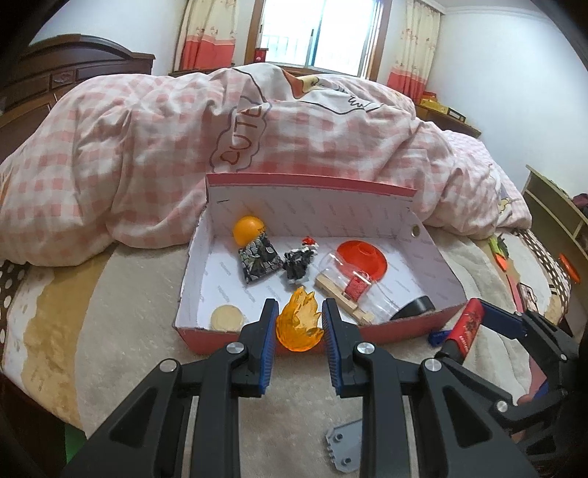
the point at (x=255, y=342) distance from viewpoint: 8.4 cm
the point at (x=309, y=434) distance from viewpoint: 13.2 cm
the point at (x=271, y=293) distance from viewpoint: 23.1 cm
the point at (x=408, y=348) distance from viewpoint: 20.1 cm
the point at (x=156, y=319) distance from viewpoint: 18.4 cm
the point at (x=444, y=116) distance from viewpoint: 163.2 cm
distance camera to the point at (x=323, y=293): 23.9 cm
